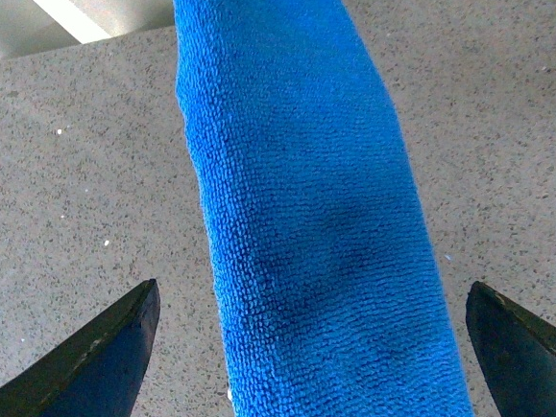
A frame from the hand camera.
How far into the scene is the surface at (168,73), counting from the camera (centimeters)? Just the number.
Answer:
34.5
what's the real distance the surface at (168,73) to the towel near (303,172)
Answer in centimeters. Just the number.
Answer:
25.1
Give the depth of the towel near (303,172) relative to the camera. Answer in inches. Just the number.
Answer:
5.7
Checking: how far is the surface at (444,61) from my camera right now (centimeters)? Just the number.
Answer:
30.3
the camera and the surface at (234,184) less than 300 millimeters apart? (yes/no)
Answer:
Yes
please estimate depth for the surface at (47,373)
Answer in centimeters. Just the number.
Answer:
6.5
